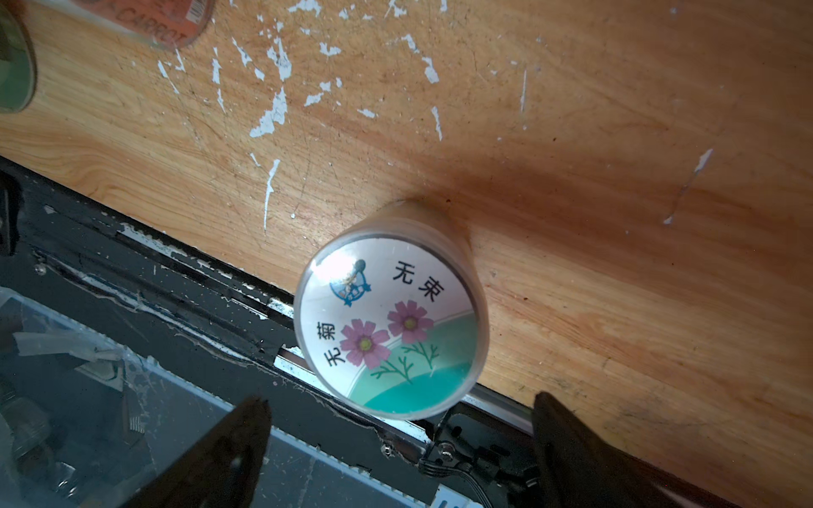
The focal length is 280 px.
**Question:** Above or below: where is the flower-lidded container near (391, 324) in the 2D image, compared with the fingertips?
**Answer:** above

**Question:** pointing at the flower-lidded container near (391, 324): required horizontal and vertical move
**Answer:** 0.1 inches left / 0.3 inches up

